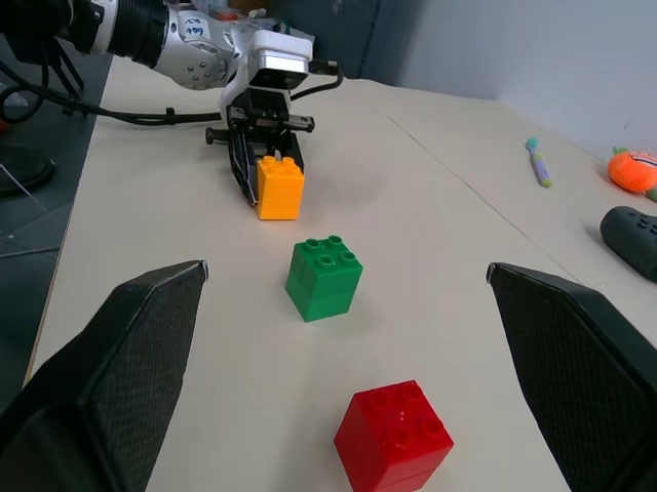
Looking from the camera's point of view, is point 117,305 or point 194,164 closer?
point 117,305

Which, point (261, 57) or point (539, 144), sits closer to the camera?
point (261, 57)

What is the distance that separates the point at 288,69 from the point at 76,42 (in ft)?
0.577

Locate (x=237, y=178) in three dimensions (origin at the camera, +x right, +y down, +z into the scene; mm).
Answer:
(-71, -53, 336)

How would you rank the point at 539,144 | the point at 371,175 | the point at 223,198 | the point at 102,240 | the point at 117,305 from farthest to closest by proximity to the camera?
1. the point at 539,144
2. the point at 371,175
3. the point at 223,198
4. the point at 102,240
5. the point at 117,305

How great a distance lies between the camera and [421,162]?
499 millimetres

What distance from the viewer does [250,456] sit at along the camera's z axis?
0.173m

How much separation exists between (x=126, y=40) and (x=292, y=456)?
0.339 meters

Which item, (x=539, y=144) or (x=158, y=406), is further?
(x=539, y=144)

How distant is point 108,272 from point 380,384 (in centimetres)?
17.2

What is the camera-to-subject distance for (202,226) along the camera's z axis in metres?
0.298

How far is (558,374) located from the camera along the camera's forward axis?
0.072 m

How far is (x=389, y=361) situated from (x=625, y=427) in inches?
7.13

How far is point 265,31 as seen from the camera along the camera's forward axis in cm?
30.0

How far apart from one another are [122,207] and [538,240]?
1.221 feet

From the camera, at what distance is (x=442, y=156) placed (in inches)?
21.25

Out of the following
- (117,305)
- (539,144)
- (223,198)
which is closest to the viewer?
(117,305)

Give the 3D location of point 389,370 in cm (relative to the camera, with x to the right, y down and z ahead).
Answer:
(3.7, 7.1, 22.8)

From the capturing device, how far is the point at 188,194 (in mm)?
328

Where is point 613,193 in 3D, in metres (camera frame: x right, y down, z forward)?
(0.416, -0.072, 0.582)

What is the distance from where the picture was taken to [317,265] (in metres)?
0.228

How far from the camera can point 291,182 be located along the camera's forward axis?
1.004 feet

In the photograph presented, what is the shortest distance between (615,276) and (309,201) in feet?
0.953
